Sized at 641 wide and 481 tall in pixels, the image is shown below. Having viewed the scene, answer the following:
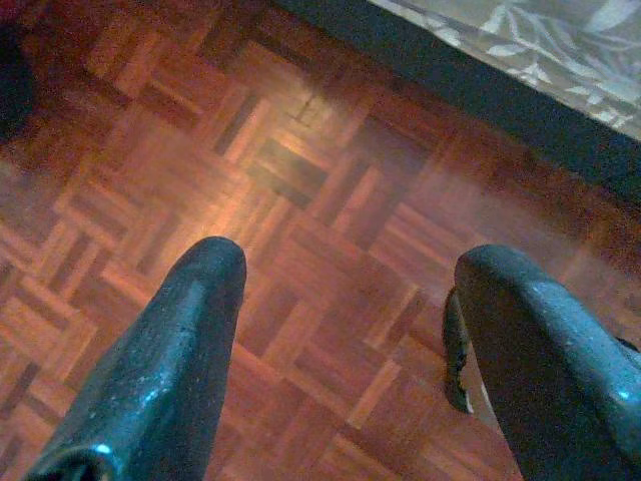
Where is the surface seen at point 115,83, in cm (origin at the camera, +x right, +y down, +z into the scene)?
(-37.3, -28.6, 73.2)

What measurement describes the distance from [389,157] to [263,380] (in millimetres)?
432

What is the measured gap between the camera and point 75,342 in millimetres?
728

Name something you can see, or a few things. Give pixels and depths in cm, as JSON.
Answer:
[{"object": "parquet floor", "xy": [300, 199], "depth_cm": 68.7}]

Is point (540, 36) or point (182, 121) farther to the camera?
point (182, 121)

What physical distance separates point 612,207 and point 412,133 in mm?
337

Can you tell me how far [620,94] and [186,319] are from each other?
1.678 ft

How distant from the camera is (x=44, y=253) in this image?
0.735 meters

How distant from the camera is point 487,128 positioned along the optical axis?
0.653 meters

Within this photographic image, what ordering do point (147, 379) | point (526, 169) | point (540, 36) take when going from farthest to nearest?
point (526, 169)
point (540, 36)
point (147, 379)

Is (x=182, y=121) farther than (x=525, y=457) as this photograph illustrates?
Yes

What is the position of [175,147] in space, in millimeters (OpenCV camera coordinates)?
(-255, -163, 710)

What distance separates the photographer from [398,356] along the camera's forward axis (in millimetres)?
663

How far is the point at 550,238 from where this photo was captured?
63.9 centimetres

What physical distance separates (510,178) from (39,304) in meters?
0.856

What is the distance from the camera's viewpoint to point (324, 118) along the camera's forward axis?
0.685 m

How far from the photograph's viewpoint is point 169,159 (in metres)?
0.711

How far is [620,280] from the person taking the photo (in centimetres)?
62.4
